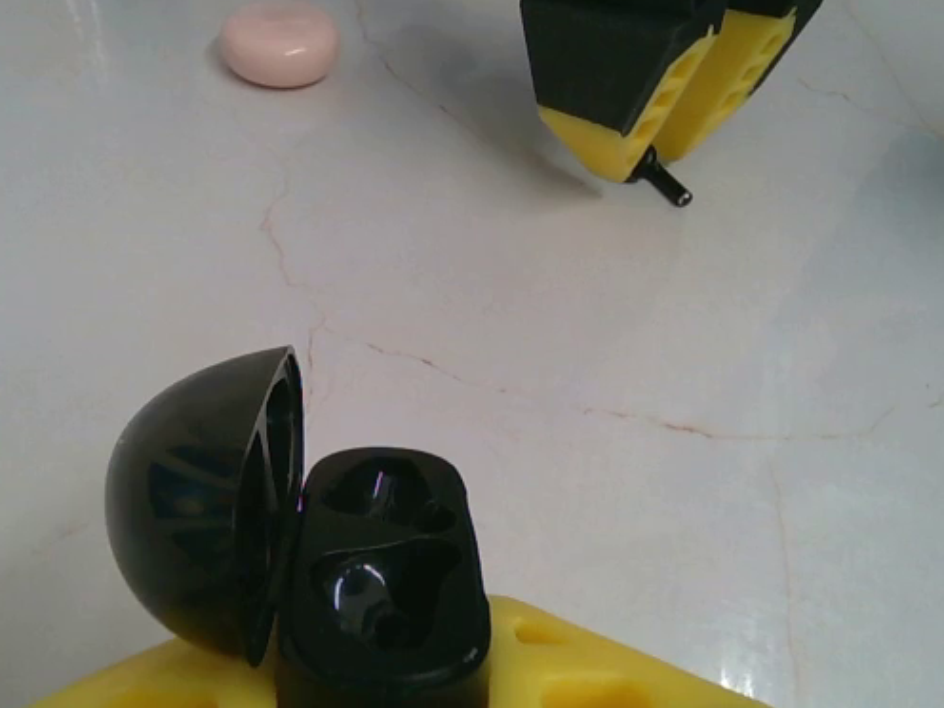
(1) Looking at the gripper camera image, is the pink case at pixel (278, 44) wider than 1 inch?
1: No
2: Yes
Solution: 2
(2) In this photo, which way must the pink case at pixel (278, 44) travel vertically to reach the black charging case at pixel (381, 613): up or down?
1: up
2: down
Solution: 2
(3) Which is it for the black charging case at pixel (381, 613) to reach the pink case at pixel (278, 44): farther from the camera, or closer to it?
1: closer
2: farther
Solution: 2
